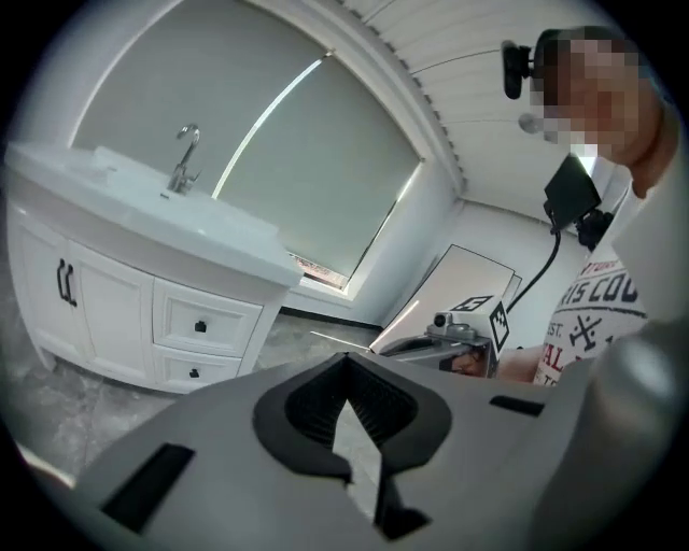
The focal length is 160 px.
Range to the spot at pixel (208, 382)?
41.9 centimetres.
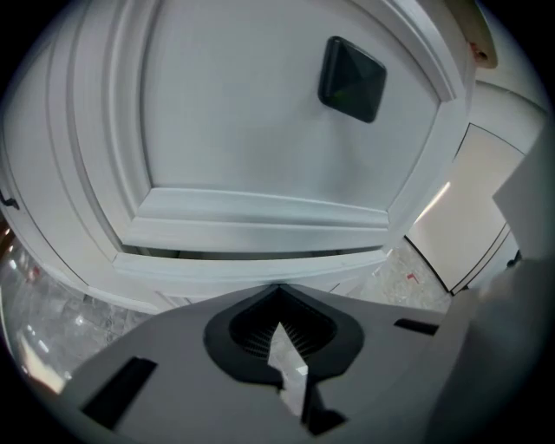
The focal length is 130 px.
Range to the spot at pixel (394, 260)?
82.6 centimetres.
